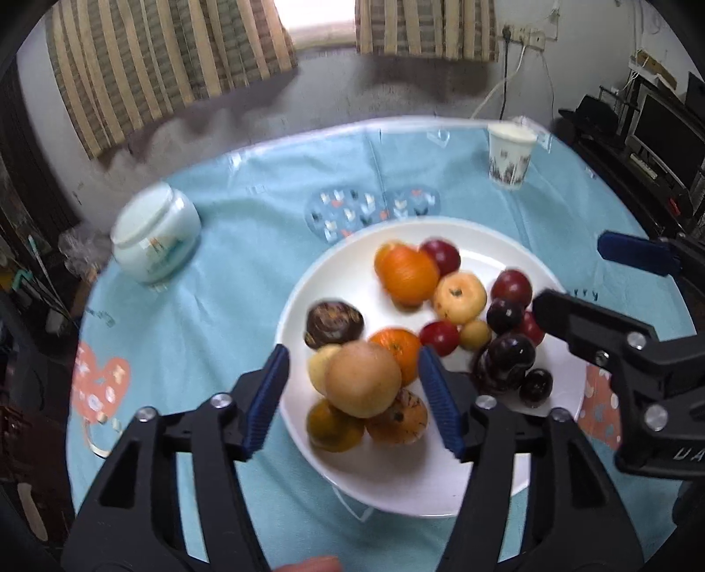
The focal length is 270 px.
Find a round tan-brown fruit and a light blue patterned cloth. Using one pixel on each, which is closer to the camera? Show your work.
Round tan-brown fruit: at (363, 376), depth ≈ 13.3 cm
Light blue patterned cloth: at (187, 338), depth ≈ 23.7 cm
Compare the depths: 13.3 < 23.7
Closer: round tan-brown fruit
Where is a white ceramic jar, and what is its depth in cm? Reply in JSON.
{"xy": [155, 233], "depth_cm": 25.0}
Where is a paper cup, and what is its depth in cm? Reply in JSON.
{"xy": [512, 141], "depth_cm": 26.3}
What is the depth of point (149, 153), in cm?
74.7
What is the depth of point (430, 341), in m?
0.190
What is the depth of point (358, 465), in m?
0.154
